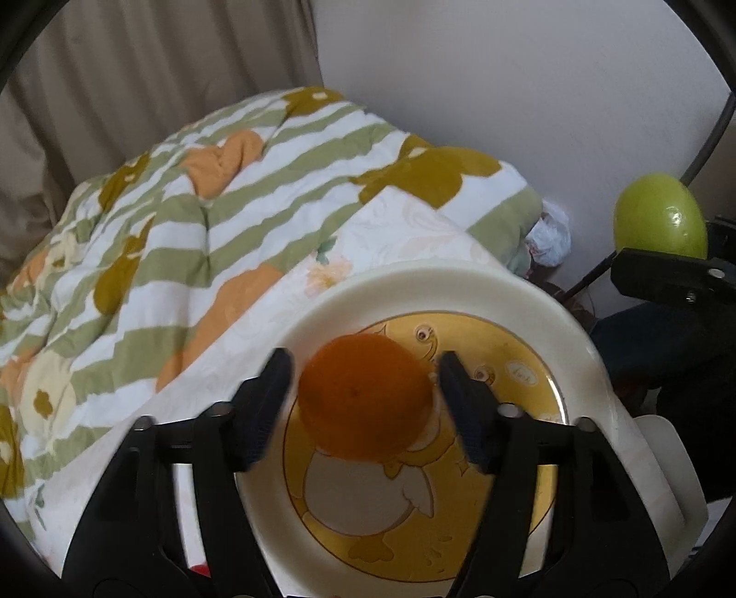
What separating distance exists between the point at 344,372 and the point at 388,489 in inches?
3.05

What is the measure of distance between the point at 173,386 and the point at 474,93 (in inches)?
29.57

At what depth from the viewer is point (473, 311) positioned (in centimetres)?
15.7

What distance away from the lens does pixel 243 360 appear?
6.52 inches

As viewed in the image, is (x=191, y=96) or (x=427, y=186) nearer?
(x=427, y=186)

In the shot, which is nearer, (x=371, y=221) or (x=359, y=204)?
(x=371, y=221)

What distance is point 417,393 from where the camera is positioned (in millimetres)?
99

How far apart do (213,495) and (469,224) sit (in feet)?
1.23

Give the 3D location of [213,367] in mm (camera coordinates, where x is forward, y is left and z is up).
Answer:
(169, 106, -60)

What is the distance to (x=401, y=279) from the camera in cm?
14.9

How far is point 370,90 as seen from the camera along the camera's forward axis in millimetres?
793

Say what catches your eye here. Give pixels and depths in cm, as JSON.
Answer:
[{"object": "white floral cloth", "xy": [405, 229], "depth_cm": 19.8}, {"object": "orange", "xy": [365, 398], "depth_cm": 9.3}]

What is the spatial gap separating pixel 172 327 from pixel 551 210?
767mm

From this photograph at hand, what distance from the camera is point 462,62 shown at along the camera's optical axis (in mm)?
485

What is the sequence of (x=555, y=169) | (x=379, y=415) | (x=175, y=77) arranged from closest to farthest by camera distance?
(x=379, y=415), (x=555, y=169), (x=175, y=77)

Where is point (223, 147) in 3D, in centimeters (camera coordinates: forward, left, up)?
(57.4, 35.0, 32.5)

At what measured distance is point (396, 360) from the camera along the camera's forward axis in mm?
104

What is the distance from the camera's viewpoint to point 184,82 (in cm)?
69.2
